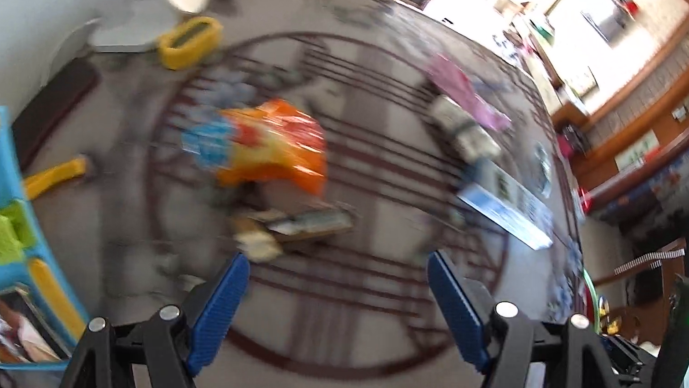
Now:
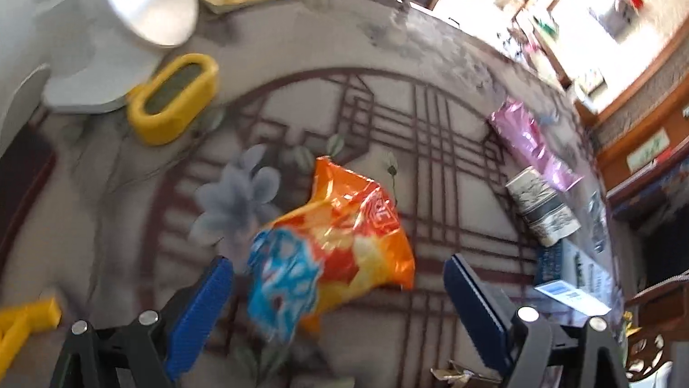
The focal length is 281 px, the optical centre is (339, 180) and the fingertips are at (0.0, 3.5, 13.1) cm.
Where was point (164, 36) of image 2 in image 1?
[185, 4]
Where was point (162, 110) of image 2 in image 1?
[181, 46]
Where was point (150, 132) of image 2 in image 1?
[171, 58]
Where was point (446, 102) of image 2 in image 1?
[388, 58]
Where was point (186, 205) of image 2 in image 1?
[188, 101]
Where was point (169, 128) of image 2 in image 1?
[184, 58]
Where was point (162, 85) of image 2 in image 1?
[182, 34]
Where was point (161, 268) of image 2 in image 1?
[166, 134]
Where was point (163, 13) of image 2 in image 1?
out of view
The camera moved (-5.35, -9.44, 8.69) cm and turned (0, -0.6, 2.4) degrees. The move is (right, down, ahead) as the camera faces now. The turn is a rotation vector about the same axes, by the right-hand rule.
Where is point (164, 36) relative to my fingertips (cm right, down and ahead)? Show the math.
In image 1: (185, 4)
Lens distortion: too large to triangulate
Depth by eye ~ 19.5 cm
Right of the camera ~ -16.0 cm
Down from the camera ~ -13.2 cm
From the fingertips = (right, down, depth) - fingertips = (-16.0, -13.2, 19.5) - (0.0, 3.5, 13.1) = (-16.0, -16.7, 6.4) cm
Between the fingers? no
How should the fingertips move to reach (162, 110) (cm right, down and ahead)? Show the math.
In image 1: (181, 46)
Lens distortion: too large to triangulate
Depth by eye ~ 17.3 cm
Right of the camera ~ -13.1 cm
Down from the camera ~ -5.2 cm
From the fingertips = (right, down, depth) - fingertips = (-13.1, -5.2, 17.3) - (0.0, 3.5, 13.1) = (-13.1, -8.7, 4.2) cm
Between the fingers? no
